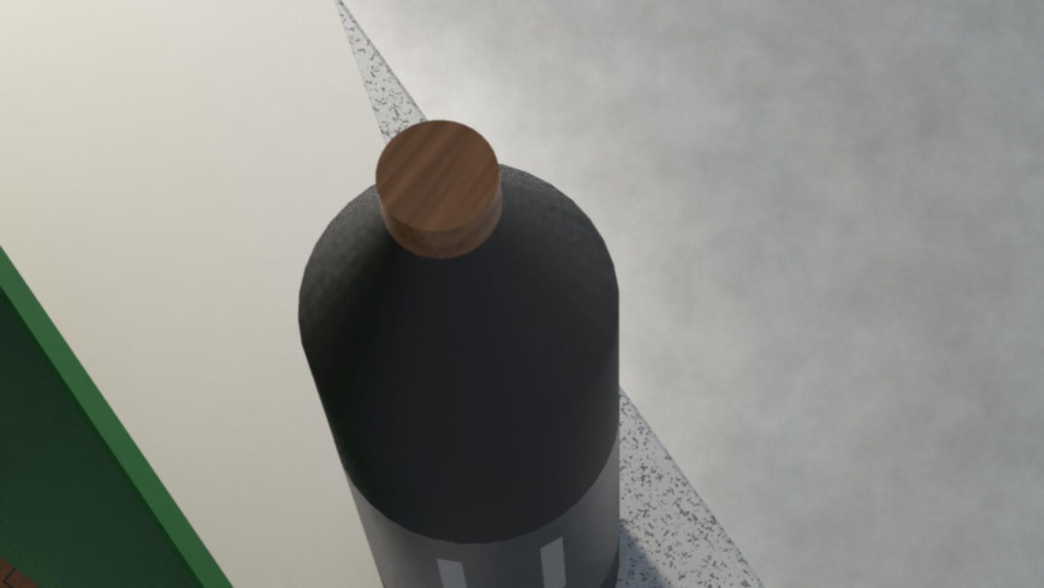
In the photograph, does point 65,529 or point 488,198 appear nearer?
point 488,198

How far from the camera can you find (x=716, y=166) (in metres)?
1.852

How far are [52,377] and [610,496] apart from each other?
25.5cm

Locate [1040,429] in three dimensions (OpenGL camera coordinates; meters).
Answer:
(0.399, -0.104, -1.751)

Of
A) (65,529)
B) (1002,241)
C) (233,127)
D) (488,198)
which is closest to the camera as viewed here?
(488,198)

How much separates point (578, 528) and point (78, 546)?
0.228 m

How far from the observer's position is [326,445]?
85.4 centimetres

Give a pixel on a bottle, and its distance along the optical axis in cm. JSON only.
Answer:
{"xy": [470, 369], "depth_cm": 58.5}

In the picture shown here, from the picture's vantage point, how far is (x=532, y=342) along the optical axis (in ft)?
1.930

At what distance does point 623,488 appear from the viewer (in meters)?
0.842

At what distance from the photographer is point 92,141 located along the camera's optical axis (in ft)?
2.983

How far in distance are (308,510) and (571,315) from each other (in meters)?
0.274

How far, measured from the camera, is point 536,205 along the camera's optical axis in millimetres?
594

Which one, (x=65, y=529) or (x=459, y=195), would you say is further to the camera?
(x=65, y=529)

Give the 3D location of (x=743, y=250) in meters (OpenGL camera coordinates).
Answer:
(0.177, 0.035, -1.821)

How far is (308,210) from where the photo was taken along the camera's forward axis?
2.930 feet

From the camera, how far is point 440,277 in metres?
0.566

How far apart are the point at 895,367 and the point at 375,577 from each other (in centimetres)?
100.6
